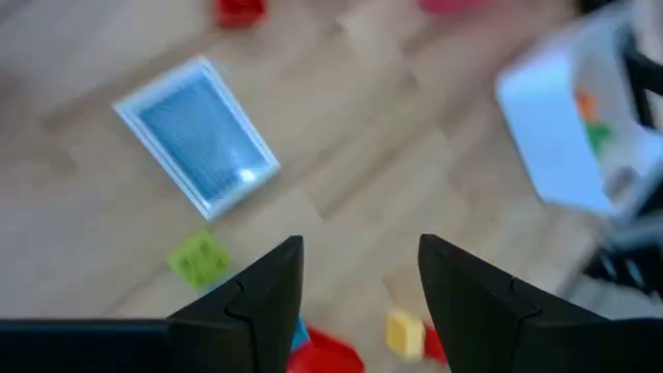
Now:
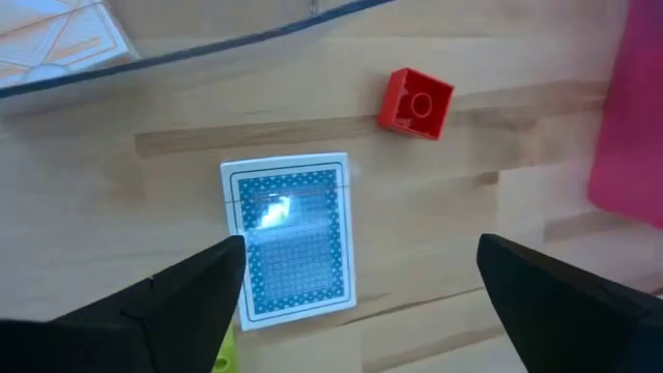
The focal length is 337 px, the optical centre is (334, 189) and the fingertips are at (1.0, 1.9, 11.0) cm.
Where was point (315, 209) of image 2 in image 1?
[209, 110]
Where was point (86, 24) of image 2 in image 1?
out of view
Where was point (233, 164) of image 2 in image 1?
[126, 104]
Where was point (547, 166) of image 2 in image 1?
out of view
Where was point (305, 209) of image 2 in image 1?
[201, 113]
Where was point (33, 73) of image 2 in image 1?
out of view
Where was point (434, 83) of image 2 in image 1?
out of view
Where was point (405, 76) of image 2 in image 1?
out of view
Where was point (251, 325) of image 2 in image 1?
[212, 214]
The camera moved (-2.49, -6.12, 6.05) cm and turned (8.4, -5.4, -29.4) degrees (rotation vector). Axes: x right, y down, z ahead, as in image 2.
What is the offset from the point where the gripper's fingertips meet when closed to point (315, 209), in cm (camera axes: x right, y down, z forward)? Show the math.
In image 1: (209, 110)
Lens distortion: small
Corrected for the turn = (209, 110) rotated by (-8.4, 5.4, 29.4) degrees = (285, 120)
Shift in y = 120 - 209 = -89 px
Pixels from centre = 120 - 189 = -69 px
Depth = (focal length * move down - pixels from centre * move ahead) / shift = (337 * (-6.12) - (-69) * 6.05) / (-89) = (-2062.44 - (-417.45)) / (-89) = -1644.99 / (-89) = 18.5 cm
Right of the camera = (x - centre x) * depth / focal length = (315 - 334) * 18.5 / 337 = -1.0 cm
Down from the camera = (y - centre y) * depth / focal length = (209 - 189) * 18.5 / 337 = 1.1 cm
From the fingertips = (right, down, depth) - fingertips = (-1.0, 1.1, 18.5) - (1.0, 1.9, 11.0) = (-2.0, -0.8, 7.5) cm
If I closed now, would that point be between the fingertips? no
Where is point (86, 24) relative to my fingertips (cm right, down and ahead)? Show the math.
In image 1: out of view, so can't triangulate
Depth by eye ~ 13.4 cm
Right of the camera ~ -10.0 cm
Down from the camera ~ -6.7 cm
From the fingertips = (right, down, depth) - fingertips = (-10.0, -6.7, 13.4) - (1.0, 1.9, 11.0) = (-11.0, -8.6, 2.4) cm
If I closed now, would that point be between the fingertips? no
